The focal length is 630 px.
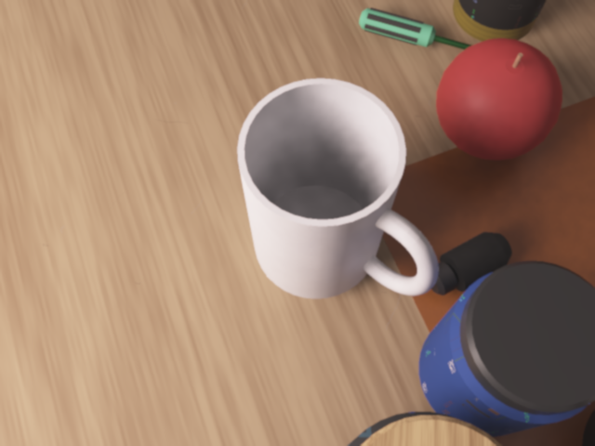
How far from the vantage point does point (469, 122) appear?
36.4 centimetres

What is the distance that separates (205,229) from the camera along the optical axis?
15.43 inches

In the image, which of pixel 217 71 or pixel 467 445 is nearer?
pixel 467 445

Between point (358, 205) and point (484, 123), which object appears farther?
point (358, 205)

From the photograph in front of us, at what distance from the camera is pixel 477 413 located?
0.288 metres

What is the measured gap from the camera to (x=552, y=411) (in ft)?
0.817

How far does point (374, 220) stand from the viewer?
0.286 meters

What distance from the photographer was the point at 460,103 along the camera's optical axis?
1.196 feet

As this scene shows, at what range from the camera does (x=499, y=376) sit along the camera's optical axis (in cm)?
25.3

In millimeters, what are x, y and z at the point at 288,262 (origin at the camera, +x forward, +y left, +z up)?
(324, 5, -20)

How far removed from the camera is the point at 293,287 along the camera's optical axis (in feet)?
1.187

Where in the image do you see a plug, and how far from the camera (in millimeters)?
(471, 262), 357 millimeters

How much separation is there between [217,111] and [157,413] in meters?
0.197

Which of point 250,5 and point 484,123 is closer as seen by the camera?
point 484,123

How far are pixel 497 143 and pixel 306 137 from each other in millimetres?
114

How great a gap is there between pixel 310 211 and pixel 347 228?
0.383 feet

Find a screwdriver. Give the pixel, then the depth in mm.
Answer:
(403, 29), 434 mm

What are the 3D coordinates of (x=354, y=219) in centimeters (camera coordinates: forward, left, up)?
(27.1, -2.5, 0.1)

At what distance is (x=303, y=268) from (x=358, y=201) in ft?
0.272
